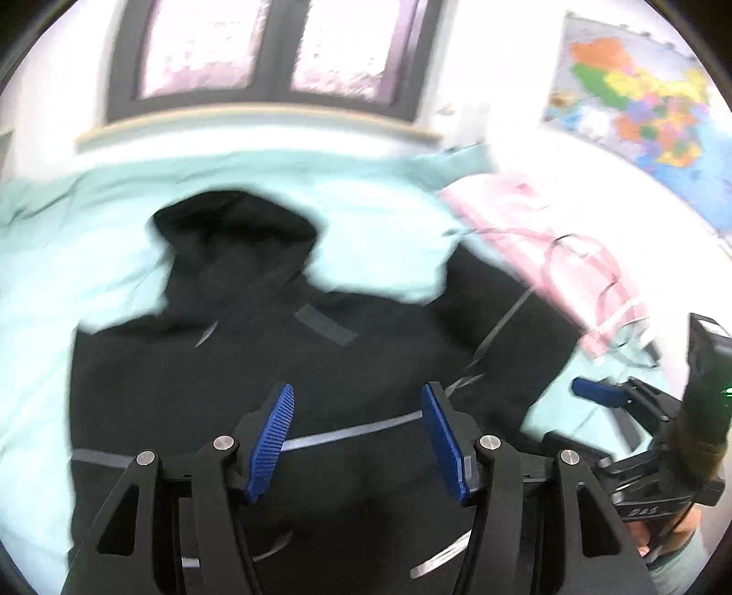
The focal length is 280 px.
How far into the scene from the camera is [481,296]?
32.0cm

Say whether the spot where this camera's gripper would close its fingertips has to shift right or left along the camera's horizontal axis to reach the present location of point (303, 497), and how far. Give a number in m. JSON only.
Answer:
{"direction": "left", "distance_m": 0.039}

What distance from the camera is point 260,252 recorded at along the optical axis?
14.51 inches

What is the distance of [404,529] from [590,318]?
2.104 ft

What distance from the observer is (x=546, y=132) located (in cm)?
78.5

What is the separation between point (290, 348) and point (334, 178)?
69.4 cm

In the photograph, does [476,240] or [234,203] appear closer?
[234,203]

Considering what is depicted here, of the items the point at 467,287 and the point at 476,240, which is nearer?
the point at 467,287

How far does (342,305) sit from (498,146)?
3.729 ft

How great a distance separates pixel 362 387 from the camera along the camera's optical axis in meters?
0.25

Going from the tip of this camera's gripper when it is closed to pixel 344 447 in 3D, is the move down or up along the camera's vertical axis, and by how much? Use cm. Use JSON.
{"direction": "down", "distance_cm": 7.0}

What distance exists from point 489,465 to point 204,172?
88.0cm

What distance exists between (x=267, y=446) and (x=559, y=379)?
1.351 feet

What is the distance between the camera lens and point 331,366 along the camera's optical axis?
0.26 metres

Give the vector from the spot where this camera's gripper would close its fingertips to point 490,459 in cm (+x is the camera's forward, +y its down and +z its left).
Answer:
(-6.6, 0.6, -3.7)

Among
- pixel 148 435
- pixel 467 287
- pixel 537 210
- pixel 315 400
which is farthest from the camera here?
pixel 537 210

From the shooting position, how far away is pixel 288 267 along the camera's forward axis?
0.36m

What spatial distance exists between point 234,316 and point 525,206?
0.86 m

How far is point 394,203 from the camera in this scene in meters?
0.76

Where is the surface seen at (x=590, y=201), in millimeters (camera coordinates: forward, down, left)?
(748, -423, -887)

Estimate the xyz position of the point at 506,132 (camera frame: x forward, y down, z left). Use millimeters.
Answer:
(909, -769, -631)

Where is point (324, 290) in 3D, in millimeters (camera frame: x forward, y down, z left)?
(351, -26, 44)

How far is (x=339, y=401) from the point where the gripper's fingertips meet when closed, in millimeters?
113

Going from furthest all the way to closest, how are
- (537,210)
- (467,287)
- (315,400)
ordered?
(537,210) > (467,287) > (315,400)

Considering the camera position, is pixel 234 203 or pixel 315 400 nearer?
pixel 315 400

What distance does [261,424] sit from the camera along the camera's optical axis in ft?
0.27

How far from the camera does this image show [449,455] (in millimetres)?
73
